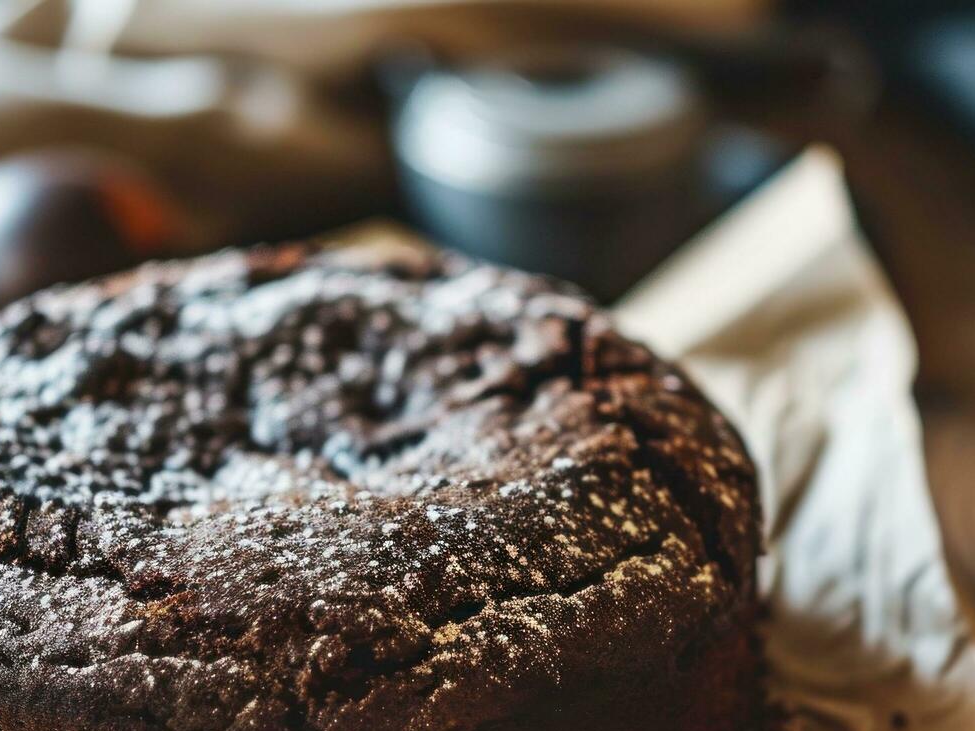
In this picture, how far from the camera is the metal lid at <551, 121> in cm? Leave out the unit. 68.1
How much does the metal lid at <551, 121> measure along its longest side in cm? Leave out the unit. 9.0
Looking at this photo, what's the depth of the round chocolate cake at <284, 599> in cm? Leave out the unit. 46.3
